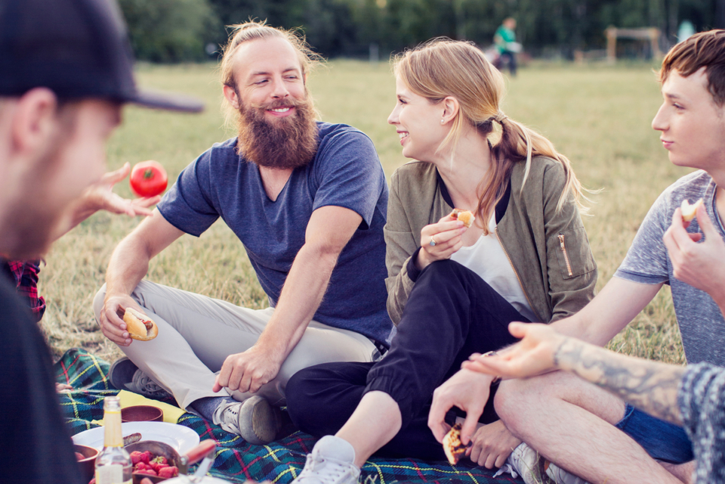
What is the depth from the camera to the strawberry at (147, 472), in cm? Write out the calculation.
Opposite edges: (133, 471), (157, 474)
True size parallel to the image plane: about 7.7 cm
Size in pixels = sqrt((157 - 133)^2 + (474 - 471)^2) = 24 px
Focal length: about 650 px
Distance from the camera = focal length * true size / size in pixels = 650 * 7.7 / 24 = 208.5 cm
